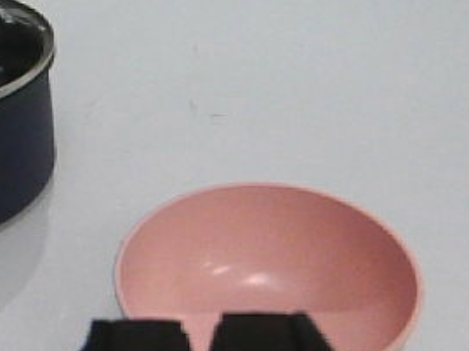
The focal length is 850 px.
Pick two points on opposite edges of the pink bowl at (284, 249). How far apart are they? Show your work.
Real span: about 13.3 cm
Edge pixels: (117, 265), (420, 293)
Span in pixels = sqrt((420 - 117)^2 + (293 - 265)^2) = 304 px
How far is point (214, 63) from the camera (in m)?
0.675
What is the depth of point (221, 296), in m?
0.429
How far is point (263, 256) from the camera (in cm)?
43.8
